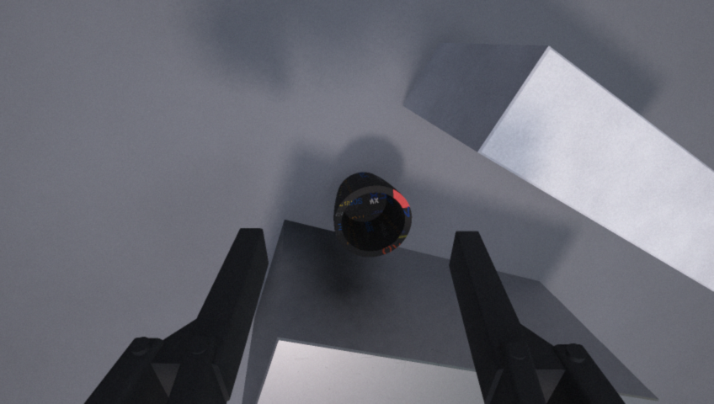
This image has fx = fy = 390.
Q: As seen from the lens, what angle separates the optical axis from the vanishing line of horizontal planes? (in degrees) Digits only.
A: 66
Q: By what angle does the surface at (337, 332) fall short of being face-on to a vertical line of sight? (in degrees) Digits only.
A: 90
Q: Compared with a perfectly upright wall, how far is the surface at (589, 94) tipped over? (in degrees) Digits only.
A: 90
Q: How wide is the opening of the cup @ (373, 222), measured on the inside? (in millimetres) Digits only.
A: 38
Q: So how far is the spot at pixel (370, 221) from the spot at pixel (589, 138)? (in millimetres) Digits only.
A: 146
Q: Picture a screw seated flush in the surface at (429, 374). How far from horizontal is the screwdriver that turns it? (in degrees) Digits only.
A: 90
